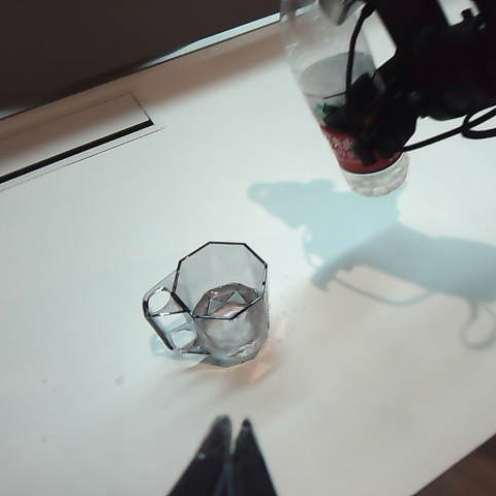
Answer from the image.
If the bottle at (326, 79) were packed so it is in the same image column as the mug at (212, 304), would that mean pushing it left? Answer: Yes
Sweeping a vertical line from the image's left edge toward its right, would it reach the mug at (212, 304) before the bottle at (326, 79)? Answer: Yes
If pixels are streamed from the bottom row upward, does the bottle at (326, 79) arrive after the mug at (212, 304)? Answer: Yes
Cropping in from just one edge, from which edge, top or bottom, would the mug at (212, 304) survive longer than the bottle at (326, 79)? Answer: Top
